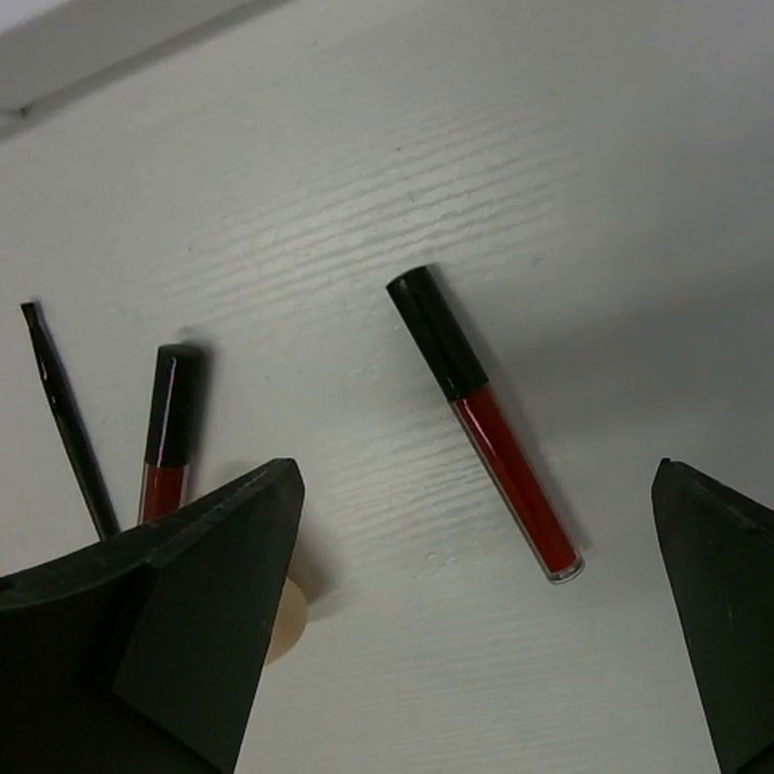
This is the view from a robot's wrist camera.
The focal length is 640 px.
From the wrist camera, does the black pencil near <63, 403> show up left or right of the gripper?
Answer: Left.
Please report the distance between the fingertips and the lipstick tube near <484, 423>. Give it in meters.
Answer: ~0.035 m.
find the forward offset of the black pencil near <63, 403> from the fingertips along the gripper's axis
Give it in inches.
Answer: ~2.0 in.
